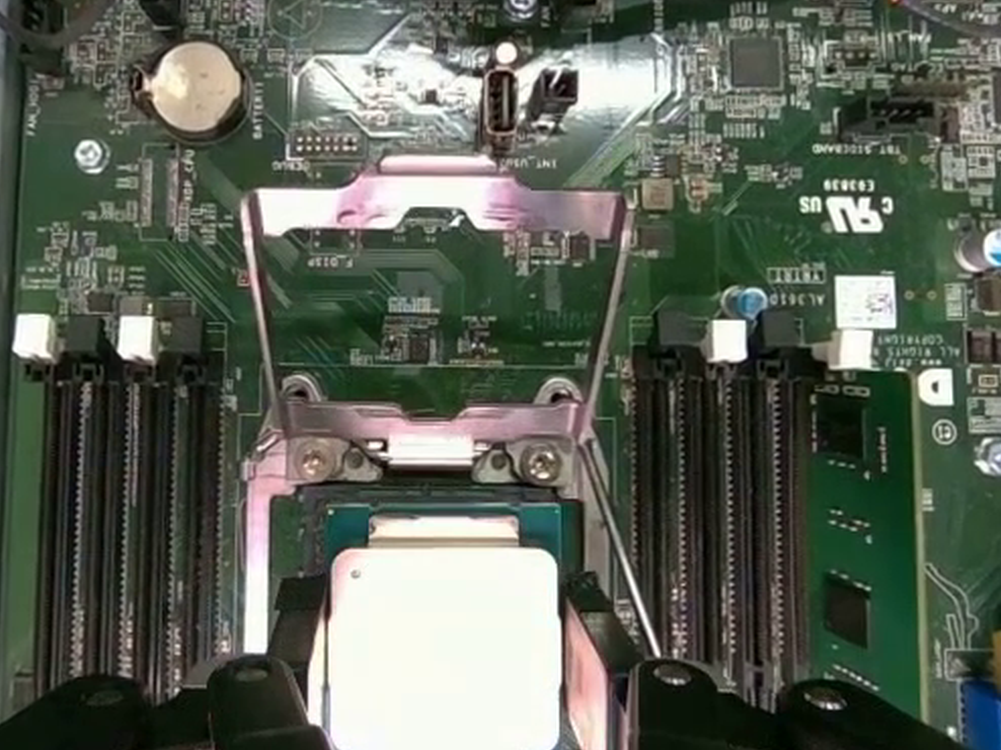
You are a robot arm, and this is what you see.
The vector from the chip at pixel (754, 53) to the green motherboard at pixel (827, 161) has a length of 1 inch.
